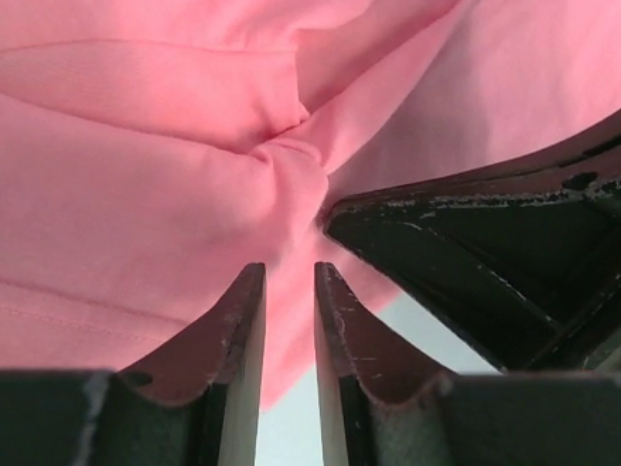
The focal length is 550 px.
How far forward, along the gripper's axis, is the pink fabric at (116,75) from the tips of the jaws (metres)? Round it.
0.03
